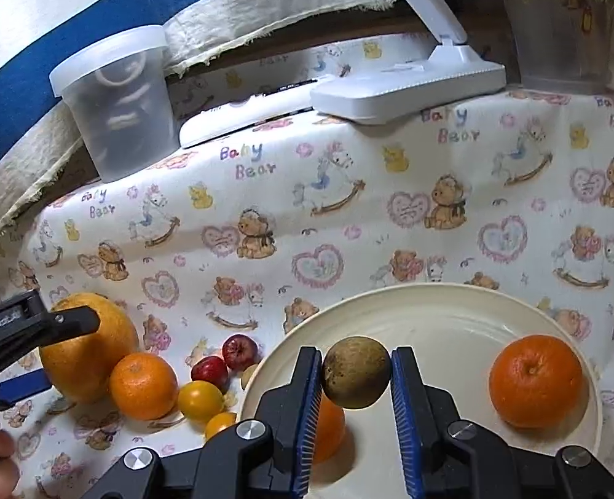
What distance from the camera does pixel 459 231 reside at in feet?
0.794

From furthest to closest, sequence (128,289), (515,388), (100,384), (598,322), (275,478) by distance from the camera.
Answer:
1. (128,289)
2. (100,384)
3. (598,322)
4. (515,388)
5. (275,478)

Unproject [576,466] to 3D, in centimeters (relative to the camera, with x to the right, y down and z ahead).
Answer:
(5.5, 4.6, 5.4)

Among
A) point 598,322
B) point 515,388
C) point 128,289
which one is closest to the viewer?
point 515,388

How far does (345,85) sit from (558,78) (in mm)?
157

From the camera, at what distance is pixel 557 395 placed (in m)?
0.138

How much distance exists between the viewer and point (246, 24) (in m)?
0.243

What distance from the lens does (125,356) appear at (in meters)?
0.246

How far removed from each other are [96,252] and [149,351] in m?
0.096

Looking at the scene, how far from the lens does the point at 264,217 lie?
255mm

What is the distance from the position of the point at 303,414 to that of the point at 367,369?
0.107ft

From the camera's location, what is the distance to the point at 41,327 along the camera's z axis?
0.567 ft

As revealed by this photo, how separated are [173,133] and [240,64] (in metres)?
0.097

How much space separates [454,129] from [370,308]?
13.3cm

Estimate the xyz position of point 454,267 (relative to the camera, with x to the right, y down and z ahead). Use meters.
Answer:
(0.103, 0.012, 0.250)

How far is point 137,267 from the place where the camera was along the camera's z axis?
0.288m

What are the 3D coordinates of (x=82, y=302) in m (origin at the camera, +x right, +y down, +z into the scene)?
(-0.172, 0.038, 0.248)

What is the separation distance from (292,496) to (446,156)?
0.698ft

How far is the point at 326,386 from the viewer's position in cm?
11.5

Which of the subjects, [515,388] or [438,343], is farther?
[438,343]

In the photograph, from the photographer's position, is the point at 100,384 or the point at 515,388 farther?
the point at 100,384

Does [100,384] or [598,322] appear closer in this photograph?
[598,322]

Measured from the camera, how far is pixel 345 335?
25.2 cm
